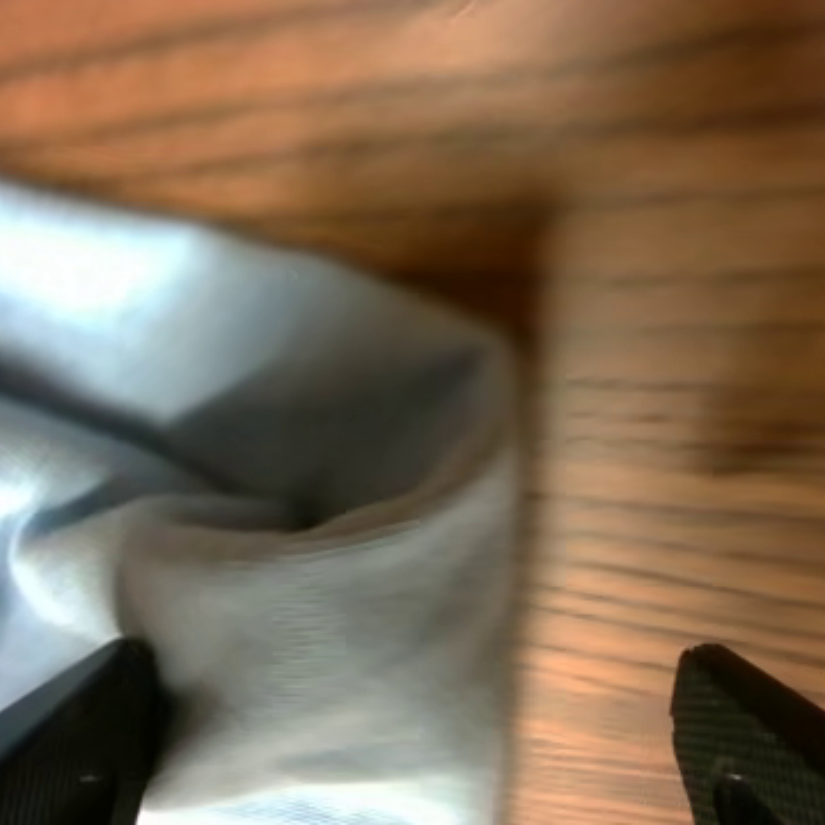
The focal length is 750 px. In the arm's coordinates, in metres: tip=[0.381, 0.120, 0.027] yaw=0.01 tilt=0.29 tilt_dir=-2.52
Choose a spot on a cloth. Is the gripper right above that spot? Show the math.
Cloth: pixel (76, 422)
Spot straight below the gripper: (462, 508)
Gap right in the picture ≈ -0.062 m
Gap up in the picture ≈ 0.014 m
Picture right, in the arm's axes = (cos(yaw), sin(yaw)) = (cos(0.01), sin(0.01)) = (1.000, 0.010)
Picture up, in the arm's axes = (-sin(yaw), cos(yaw)) = (-0.010, 1.000)
Move = gap right · picture right + gap up · picture up = -0.062 · (1.000, 0.010) + 0.014 · (-0.010, 1.000) = (-0.062, 0.013) m
Target = tip + move = (0.381, 0.120) + (-0.062, 0.013) = (0.319, 0.133) m
Length of the move = √((-0.062)² + 0.013²) = 0.063 m
Lined up (within 0.02 m)? 0.063 ≥ 0.02, so no
